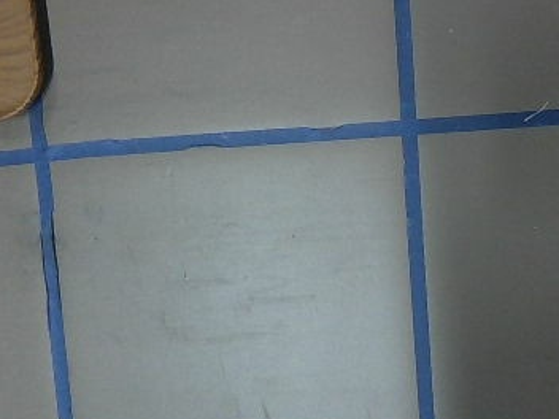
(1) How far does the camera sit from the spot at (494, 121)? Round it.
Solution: 45 centimetres.
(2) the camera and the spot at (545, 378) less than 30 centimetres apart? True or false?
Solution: False.
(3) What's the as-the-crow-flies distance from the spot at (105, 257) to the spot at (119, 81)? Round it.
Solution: 12 centimetres.
